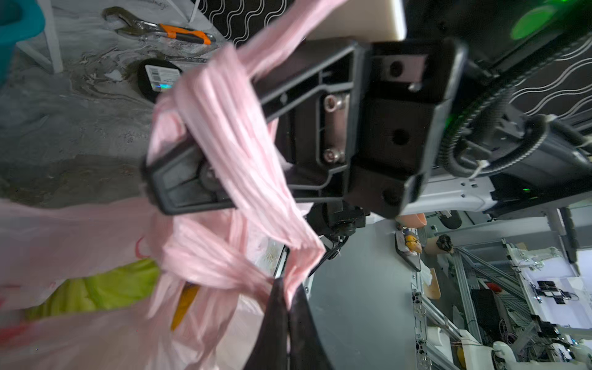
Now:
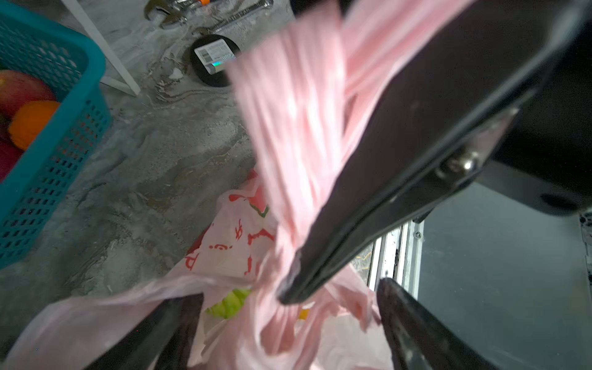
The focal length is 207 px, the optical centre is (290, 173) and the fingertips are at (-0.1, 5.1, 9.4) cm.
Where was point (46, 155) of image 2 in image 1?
out of view
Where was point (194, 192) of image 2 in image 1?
[84, 194]
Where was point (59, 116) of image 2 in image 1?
out of view
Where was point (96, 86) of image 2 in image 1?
[13, 40]
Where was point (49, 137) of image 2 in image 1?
out of view
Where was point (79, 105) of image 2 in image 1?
out of view
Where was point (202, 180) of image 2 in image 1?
[101, 184]
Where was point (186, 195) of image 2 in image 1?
[71, 194]
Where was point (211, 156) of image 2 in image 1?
[122, 163]
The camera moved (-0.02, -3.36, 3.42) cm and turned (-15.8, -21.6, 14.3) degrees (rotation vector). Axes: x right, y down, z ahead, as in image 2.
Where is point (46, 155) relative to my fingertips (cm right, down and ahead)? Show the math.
In image 1: out of view, so can't triangulate
Depth ≈ 18.0 cm
Right of the camera ≈ -21.3 cm
Down from the camera ≈ -1.4 cm
Offset = (right, down, depth) - fingertips = (-21.3, -1.4, 18.0) - (-0.1, 5.1, 9.4) = (-21.2, -6.5, 8.6) cm
Would the fingertips close on that exact spot? no
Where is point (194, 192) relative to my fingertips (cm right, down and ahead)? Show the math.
In image 1: (84, 194)
Lens distortion: small
Without the rotation = (84, 194) rotated by (15.8, 21.6, -14.3) degrees = (204, 169)
Disparity in y = 169 - 192 = -23 px
Pixels from centre = 169 - 173 = -4 px
Depth = (focal length · move down - pixels from centre · move ahead) / disparity = (207 · (-3.36) - (-4) · 3.42) / (-23) = (-695.52 - (-13.68)) / (-23) = -681.84 / (-23) = 29.6 cm
Right of the camera = (x - centre x) · depth / focal length = (194 - 290) · 29.6 / 207 = -13.7 cm
Down from the camera = (y - centre y) · depth / focal length = (192 - 173) · 29.6 / 207 = 2.7 cm
Offset = (right, down, depth) - fingertips = (-13.7, 2.7, 29.6) - (-0.1, 5.1, 9.4) = (-13.6, -2.4, 20.2) cm
Would the fingertips close on that exact spot? no
